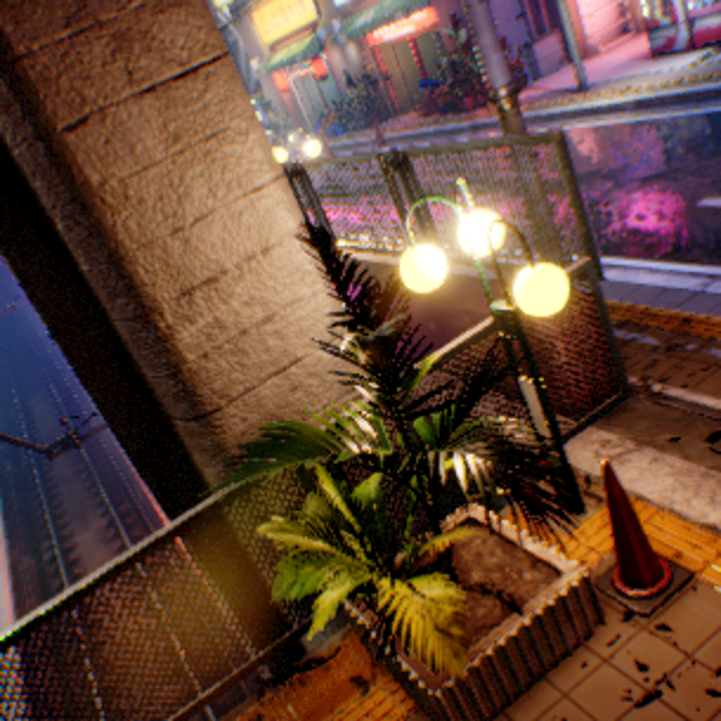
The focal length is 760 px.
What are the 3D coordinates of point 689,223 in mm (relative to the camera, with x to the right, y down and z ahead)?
(4020, -1672, 9456)

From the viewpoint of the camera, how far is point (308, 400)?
212 inches

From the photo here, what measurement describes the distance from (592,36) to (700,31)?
18.5 feet

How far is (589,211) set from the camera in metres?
11.3

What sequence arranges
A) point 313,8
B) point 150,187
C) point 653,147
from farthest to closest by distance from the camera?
point 313,8 → point 653,147 → point 150,187

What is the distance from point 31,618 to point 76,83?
3.01 metres

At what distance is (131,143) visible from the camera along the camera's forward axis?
4541 millimetres

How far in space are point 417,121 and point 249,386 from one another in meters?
20.9

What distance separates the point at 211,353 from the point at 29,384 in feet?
148

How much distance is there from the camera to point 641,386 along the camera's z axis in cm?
633

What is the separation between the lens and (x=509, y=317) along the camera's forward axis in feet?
14.5

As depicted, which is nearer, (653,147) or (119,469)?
(653,147)

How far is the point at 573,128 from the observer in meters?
16.1

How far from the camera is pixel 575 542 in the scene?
4757mm

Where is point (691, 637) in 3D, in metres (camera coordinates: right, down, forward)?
(1.68, 1.42, 3.85)

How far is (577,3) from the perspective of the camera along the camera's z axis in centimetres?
2145

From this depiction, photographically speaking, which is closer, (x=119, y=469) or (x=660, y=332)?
(x=660, y=332)

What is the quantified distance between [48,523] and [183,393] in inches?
965

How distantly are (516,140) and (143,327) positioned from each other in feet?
10.0

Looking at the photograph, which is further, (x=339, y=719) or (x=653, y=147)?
(x=653, y=147)

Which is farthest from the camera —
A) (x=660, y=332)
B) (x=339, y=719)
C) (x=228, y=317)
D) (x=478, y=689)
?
(x=660, y=332)

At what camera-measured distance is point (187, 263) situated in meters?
4.82

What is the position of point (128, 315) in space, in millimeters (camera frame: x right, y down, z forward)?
(-1488, -282, 4814)
